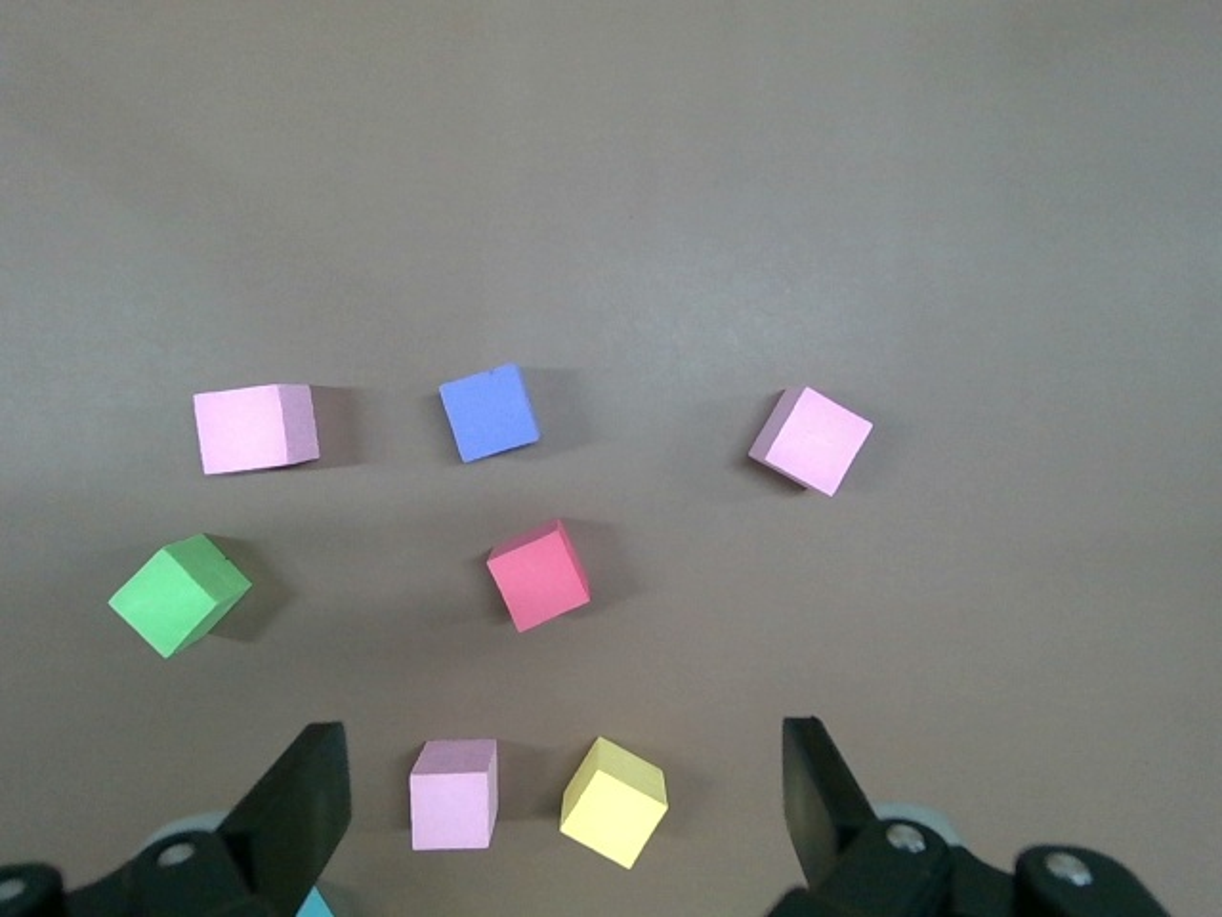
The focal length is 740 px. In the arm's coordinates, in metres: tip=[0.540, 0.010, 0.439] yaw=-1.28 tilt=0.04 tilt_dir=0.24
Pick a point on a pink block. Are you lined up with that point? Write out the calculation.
Pink block: pixel (812, 438)
Spot straight below the gripper: (596, 495)
Error right in the picture ≈ 0.161 m
Error up in the picture ≈ 0.047 m
Picture right, in the arm's axes = (cos(yaw), sin(yaw)) = (cos(-1.28), sin(-1.28)) = (0.287, -0.958)
Picture up, in the arm's axes = (-sin(yaw), cos(yaw)) = (0.958, 0.287)
Move = error right * picture right + error up * picture up = 0.161 * (0.287, -0.958) + 0.047 * (0.958, 0.287) = (0.091, -0.141) m
Goal = tip + move = (0.540, 0.010) + (0.091, -0.141) = (0.631, -0.131) m
Length of the move = sqrt(0.091^2 + (-0.141)^2) = 0.168 m
Lined up (within 0.02 m)? 0.168 >= 0.02, so no
